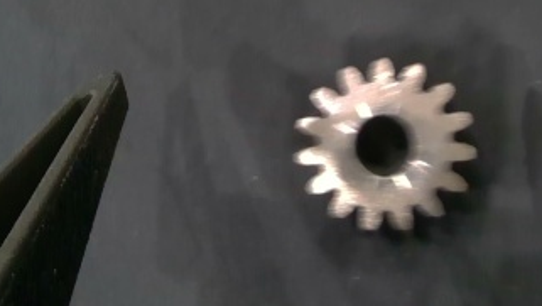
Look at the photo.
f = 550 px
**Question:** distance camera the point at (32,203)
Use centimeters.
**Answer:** 8.6 cm

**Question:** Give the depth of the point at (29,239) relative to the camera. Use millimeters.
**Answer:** 81 mm

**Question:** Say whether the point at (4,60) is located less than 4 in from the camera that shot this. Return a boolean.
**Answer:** False

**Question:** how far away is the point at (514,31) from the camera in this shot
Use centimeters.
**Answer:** 15.0 cm

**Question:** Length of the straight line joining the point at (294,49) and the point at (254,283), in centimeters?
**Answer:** 7.2 cm

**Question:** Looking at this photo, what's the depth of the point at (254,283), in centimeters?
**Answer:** 17.2 cm

